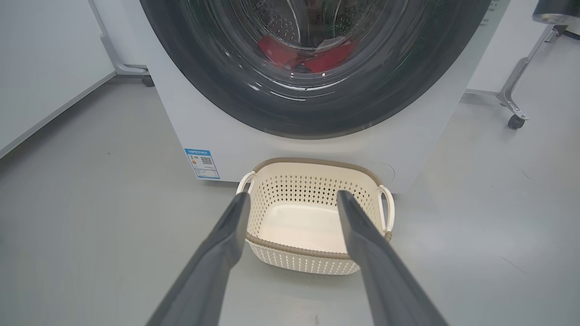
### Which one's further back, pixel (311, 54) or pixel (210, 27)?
pixel (311, 54)

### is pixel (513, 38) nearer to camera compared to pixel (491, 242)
No.

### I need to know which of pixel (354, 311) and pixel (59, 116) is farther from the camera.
pixel (59, 116)

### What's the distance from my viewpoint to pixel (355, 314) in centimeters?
43.7

